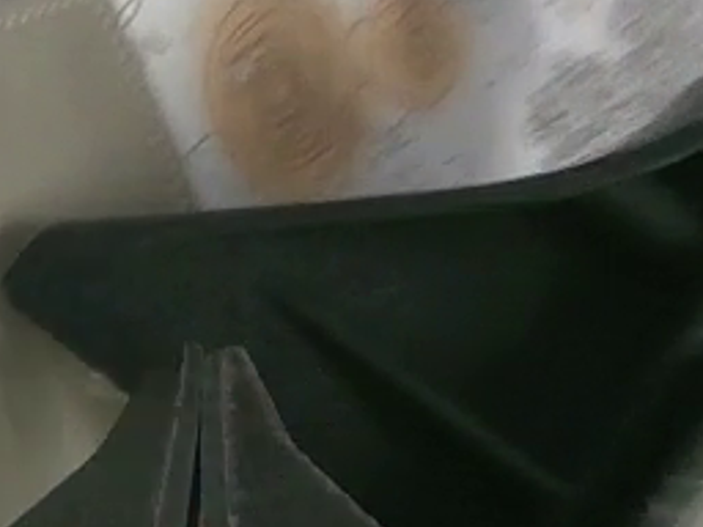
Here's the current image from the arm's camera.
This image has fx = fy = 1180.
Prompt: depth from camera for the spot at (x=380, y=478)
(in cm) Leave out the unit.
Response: 16.1

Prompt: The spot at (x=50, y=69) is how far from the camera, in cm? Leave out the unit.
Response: 19.1

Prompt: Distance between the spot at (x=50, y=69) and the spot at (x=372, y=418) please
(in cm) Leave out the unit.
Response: 8.0

